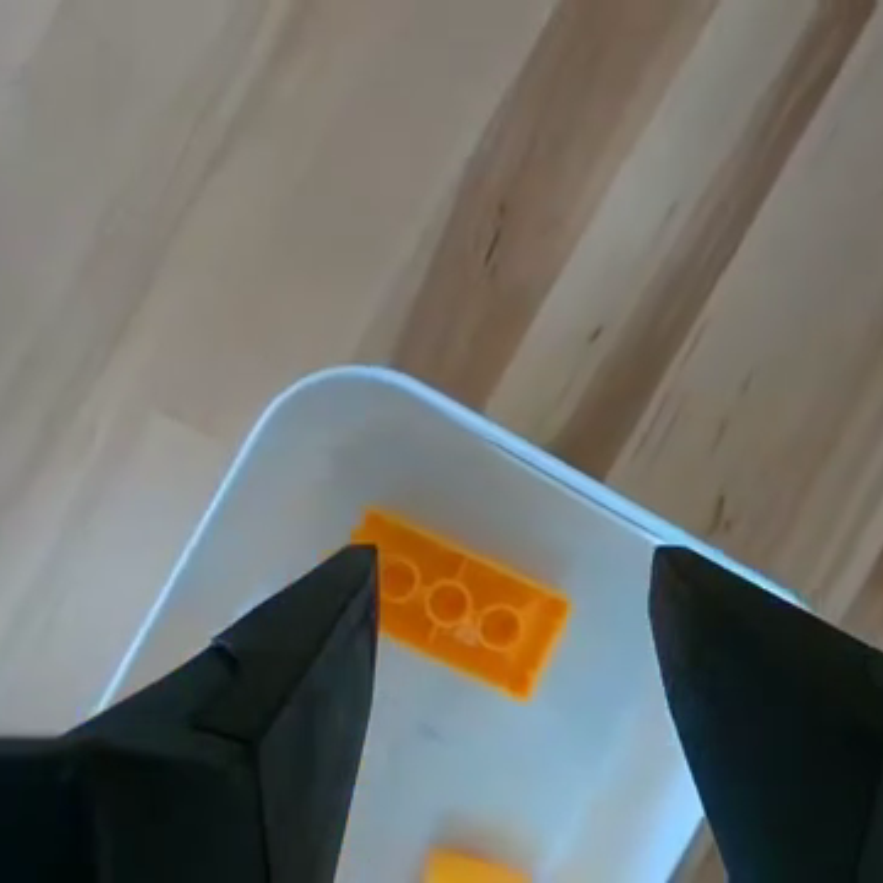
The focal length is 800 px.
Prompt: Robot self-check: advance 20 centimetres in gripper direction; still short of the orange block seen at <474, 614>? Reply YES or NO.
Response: NO

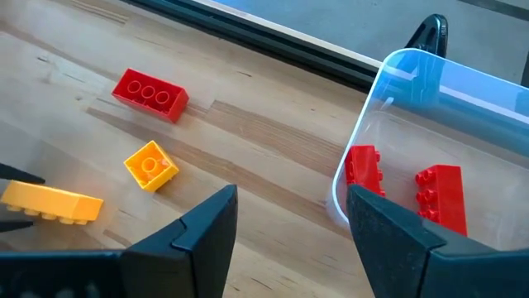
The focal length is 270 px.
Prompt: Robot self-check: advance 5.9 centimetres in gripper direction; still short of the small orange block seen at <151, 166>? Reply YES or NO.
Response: YES

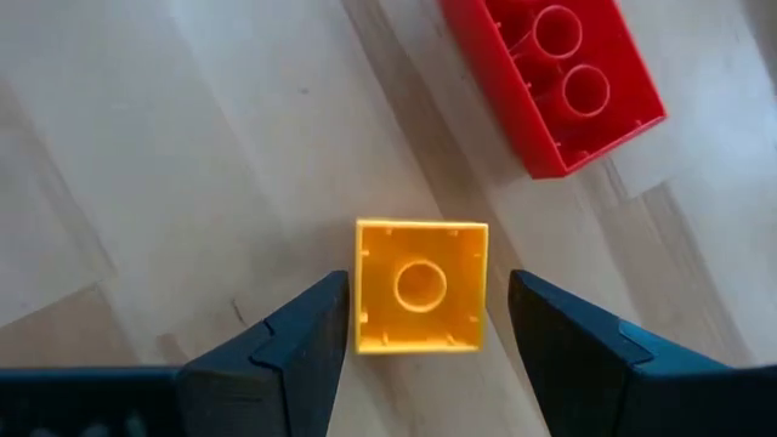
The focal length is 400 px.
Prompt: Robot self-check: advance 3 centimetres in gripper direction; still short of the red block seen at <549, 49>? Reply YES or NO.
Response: NO

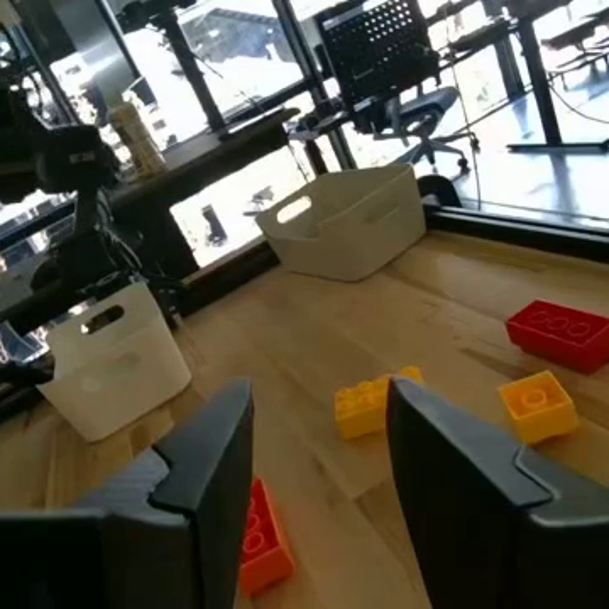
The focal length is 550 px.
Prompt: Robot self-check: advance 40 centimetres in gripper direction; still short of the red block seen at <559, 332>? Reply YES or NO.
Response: NO

